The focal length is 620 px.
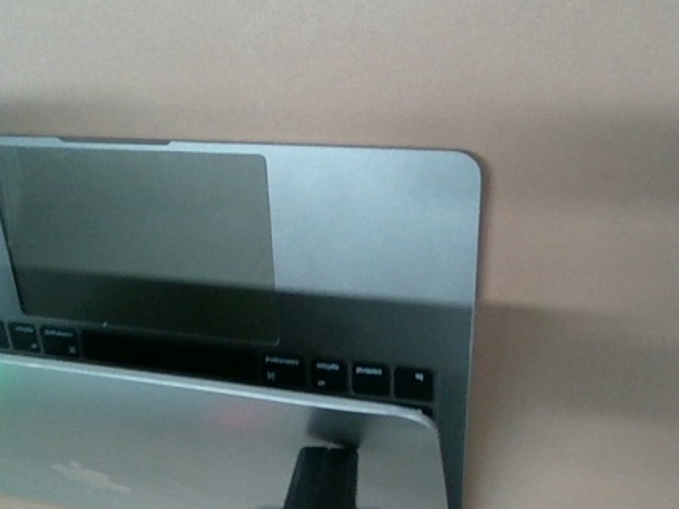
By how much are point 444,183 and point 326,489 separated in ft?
0.430

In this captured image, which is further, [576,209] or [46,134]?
[46,134]

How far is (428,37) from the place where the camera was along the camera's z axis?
8.71 inches

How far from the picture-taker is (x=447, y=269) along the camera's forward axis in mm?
243

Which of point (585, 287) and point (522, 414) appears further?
point (522, 414)

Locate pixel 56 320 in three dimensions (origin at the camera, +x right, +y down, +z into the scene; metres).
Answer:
(-0.138, 0.032, 0.307)

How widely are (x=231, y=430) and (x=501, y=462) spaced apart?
149mm

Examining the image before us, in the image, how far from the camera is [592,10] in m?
0.203

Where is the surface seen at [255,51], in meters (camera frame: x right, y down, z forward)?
(-0.032, -0.078, 0.241)

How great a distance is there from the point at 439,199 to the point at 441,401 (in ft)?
0.296

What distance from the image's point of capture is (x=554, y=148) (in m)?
0.222

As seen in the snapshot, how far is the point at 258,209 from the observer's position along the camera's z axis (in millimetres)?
256

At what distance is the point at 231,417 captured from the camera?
174 millimetres

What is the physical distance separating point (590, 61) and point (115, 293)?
22.5cm

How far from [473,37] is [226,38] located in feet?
0.311

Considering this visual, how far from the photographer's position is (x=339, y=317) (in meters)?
0.263

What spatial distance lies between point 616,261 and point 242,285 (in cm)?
15.4

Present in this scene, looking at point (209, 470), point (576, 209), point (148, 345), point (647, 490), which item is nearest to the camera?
point (209, 470)

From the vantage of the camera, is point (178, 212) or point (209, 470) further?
point (178, 212)

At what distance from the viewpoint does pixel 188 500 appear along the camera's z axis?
0.707ft

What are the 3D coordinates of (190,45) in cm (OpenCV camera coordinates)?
(-5.9, -8.3, 24.7)

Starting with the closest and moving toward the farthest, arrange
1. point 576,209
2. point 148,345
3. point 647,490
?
point 576,209 < point 647,490 < point 148,345

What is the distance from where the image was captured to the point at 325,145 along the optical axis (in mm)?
243
